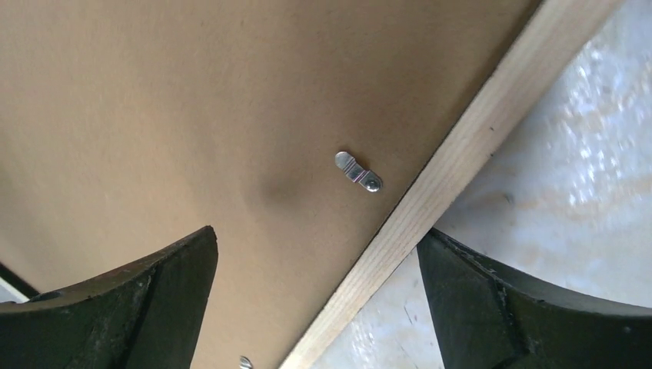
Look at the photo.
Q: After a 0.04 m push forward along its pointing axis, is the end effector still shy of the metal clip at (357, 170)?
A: No.
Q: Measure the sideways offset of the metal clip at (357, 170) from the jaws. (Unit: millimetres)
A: Right by 18 mm.
